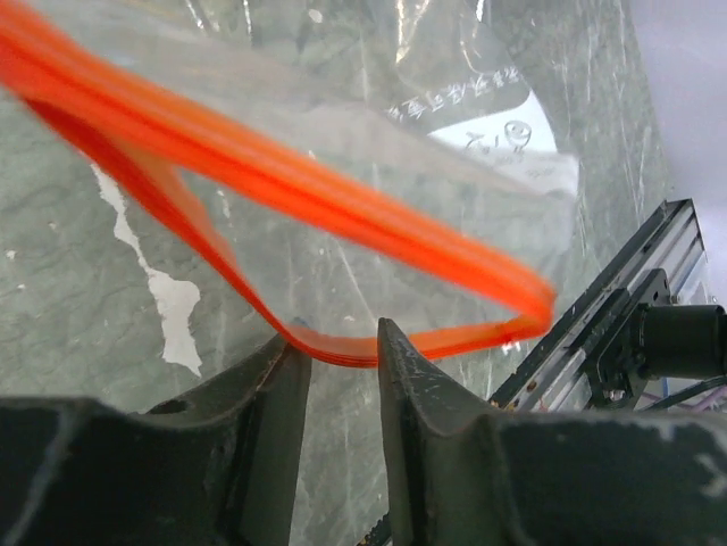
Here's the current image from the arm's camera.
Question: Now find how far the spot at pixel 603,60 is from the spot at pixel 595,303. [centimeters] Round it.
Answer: 25 cm or so.

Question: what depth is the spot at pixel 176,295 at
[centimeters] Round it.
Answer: Its depth is about 15 cm.

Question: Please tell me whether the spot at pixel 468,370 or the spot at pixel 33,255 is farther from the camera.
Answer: It's the spot at pixel 468,370.

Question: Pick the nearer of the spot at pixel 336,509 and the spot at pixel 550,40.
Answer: It looks like the spot at pixel 336,509 is nearer.

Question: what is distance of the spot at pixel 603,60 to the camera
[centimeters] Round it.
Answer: 44 cm, roughly.

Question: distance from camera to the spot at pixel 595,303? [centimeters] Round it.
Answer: Approximately 37 cm.

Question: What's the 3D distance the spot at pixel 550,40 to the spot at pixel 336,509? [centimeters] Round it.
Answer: Around 38 cm.

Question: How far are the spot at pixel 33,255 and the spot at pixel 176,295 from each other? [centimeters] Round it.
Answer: My estimate is 4 cm.

